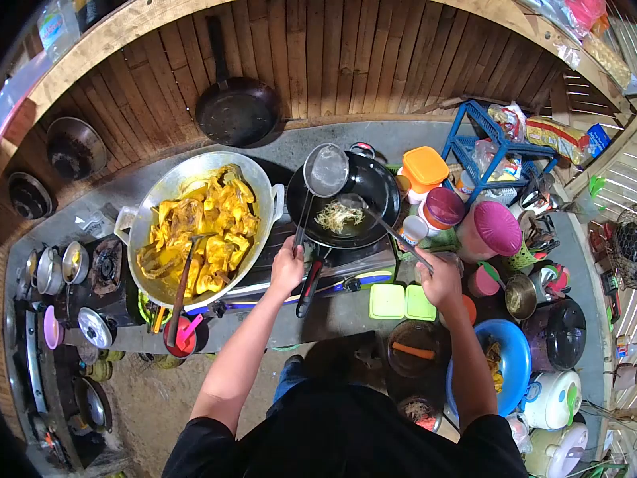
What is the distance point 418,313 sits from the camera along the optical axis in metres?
0.69

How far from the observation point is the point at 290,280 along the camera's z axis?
0.45 meters

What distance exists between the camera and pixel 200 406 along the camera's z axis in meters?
0.27

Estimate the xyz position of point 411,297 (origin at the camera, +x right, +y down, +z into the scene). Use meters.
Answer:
(0.290, 0.183, 0.715)

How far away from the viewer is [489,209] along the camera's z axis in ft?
2.27

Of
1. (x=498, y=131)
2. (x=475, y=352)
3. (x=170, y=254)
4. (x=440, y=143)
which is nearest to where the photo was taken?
(x=475, y=352)

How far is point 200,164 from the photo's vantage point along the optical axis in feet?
2.31

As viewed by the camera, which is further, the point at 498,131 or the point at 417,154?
the point at 417,154

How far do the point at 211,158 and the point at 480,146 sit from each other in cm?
91.9

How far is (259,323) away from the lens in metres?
0.39

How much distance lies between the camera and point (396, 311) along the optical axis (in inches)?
27.09

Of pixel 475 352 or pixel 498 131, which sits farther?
pixel 498 131

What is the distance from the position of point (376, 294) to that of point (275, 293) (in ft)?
1.32

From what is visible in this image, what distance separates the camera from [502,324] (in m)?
0.63

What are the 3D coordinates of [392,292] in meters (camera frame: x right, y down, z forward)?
(0.231, 0.168, 0.729)

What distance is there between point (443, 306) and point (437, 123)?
698mm

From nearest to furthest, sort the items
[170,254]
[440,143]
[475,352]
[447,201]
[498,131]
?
[475,352]
[498,131]
[170,254]
[447,201]
[440,143]

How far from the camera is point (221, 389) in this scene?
306 millimetres

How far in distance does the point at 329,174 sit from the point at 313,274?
0.28 meters

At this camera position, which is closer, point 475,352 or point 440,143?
point 475,352

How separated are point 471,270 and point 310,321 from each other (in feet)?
1.96

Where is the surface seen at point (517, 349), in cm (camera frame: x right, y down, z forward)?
(70.0, 39.5, 58.8)

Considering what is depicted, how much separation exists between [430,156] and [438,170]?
61 mm
